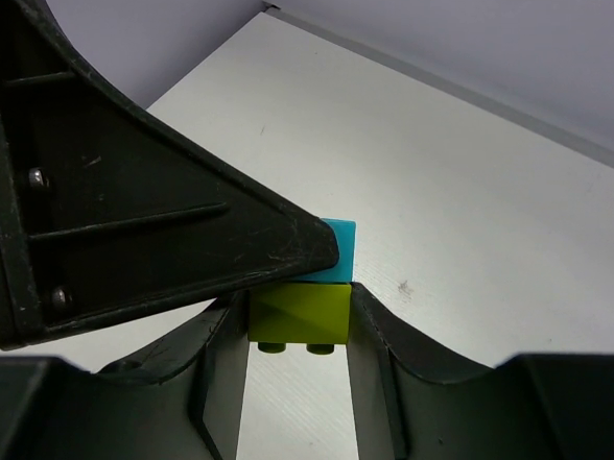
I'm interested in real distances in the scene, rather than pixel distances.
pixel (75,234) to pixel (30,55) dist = 45 mm.
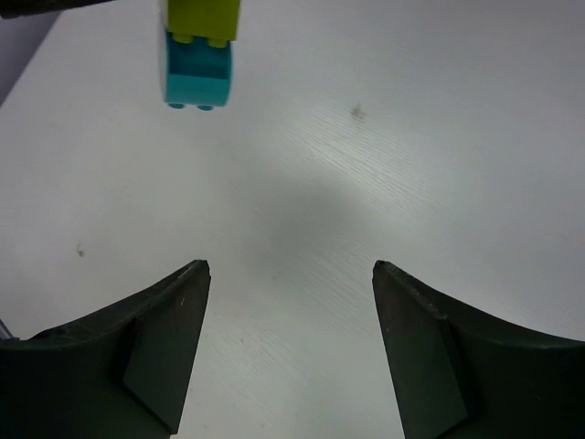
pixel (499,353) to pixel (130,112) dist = 473 mm.
